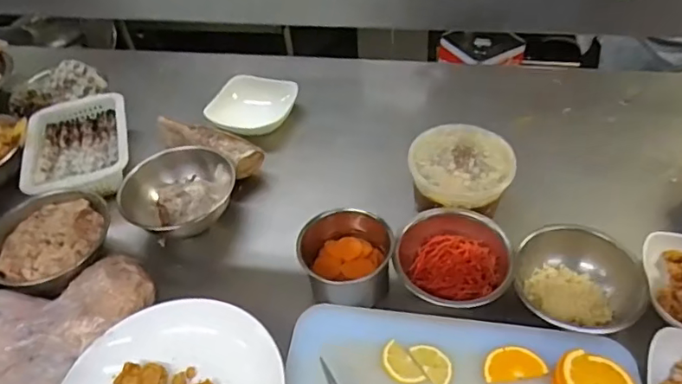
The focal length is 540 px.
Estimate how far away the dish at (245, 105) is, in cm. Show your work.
Edges: (208, 103), (289, 114)
Physical size ≈ 15.6 cm
Apparent size = √((289 - 208)² + (114 - 103)²) = 82 px
Depth = focal length × physical size / apparent size = 540 × 15.6 / 82 = 102.7 cm
